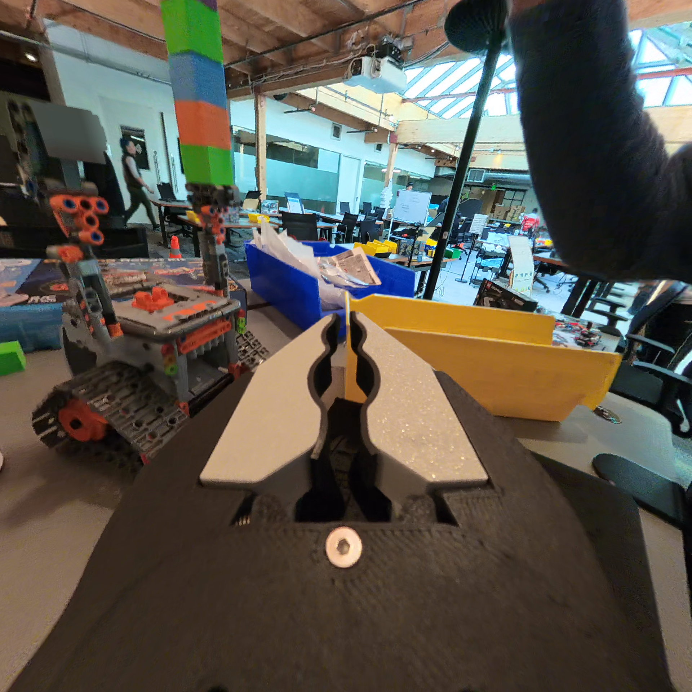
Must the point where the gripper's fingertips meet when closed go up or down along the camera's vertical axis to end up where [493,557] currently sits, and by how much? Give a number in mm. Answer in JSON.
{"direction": "down", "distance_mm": 50}

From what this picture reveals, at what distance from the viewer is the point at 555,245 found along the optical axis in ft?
1.055

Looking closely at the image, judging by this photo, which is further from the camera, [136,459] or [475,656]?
[136,459]

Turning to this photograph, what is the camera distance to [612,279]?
0.322m

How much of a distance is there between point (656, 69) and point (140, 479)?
7067mm

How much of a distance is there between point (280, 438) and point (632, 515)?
0.295 m

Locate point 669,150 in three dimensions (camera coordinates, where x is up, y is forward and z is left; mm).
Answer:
(3148, 4666, -5199)

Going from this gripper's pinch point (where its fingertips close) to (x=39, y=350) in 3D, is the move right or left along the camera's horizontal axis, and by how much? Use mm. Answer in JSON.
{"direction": "left", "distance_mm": 364}

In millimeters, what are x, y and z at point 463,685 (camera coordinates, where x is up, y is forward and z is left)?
(-43, 36, -15)

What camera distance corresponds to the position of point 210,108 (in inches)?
8.08

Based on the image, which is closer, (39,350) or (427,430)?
(427,430)

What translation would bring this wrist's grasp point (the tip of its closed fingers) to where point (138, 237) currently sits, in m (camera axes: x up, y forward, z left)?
(0.408, 0.984, 0.811)

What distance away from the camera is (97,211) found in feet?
0.526

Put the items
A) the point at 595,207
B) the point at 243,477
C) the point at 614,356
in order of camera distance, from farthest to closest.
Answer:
1. the point at 614,356
2. the point at 595,207
3. the point at 243,477

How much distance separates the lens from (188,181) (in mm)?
225

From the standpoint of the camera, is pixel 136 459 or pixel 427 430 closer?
pixel 427 430

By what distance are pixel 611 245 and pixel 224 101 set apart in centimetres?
36.7

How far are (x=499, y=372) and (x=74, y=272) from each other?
0.350 m

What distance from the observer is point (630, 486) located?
0.873 ft

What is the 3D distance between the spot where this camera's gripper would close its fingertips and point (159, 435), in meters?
0.155

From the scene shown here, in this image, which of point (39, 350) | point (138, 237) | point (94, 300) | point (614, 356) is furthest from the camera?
point (138, 237)

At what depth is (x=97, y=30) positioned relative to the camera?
4.689 metres

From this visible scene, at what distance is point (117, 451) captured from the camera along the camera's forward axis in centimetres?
23.2

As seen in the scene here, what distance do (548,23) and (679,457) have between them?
2.862 metres

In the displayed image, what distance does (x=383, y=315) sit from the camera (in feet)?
1.228

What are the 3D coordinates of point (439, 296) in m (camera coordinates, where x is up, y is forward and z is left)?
(0.775, 4.576, -1.480)

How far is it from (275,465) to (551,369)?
12.96 inches
